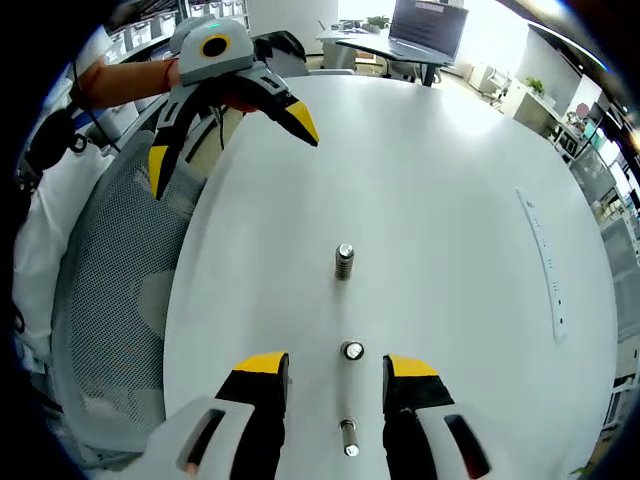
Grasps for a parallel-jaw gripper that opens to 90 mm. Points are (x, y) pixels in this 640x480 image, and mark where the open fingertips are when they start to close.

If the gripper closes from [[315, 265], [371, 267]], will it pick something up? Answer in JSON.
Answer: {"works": true}

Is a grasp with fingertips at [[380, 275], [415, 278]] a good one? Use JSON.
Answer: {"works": false, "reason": "misses"}

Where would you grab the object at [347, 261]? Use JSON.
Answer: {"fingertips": [[324, 262], [362, 267]]}

